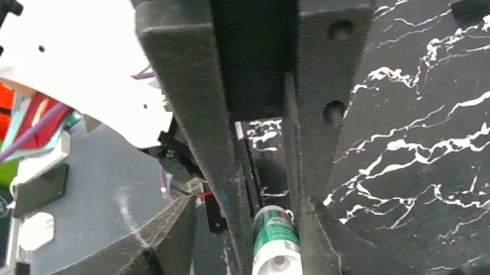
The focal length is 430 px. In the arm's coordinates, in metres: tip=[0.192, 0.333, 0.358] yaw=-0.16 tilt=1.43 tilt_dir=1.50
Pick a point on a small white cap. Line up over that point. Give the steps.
Small white cap: pixel (277, 263)
Going straight down, the gripper lands at: (277, 224)
Gap right in the image ≈ 0.003 m
Gap up in the image ≈ -0.017 m
Image right, in the arm's axes = (cos(yaw), sin(yaw)) = (cos(-0.16), sin(-0.16)) = (0.987, -0.159)
Image up, in the arm's axes = (-sin(yaw), cos(yaw)) = (0.159, 0.987)
Move = gap right × image right + gap up × image up = 0.003 × (0.987, -0.159) + (-0.017) × (0.159, 0.987) = (0.000, -0.017) m
Goal = tip + move = (0.192, 0.333) + (0.000, -0.017) = (0.192, 0.316) m
Length of the move = √(0.000² + (-0.017)²) = 0.017 m
Lined up to begin with (within 0.02 m)? 0.017 < 0.02, so yes
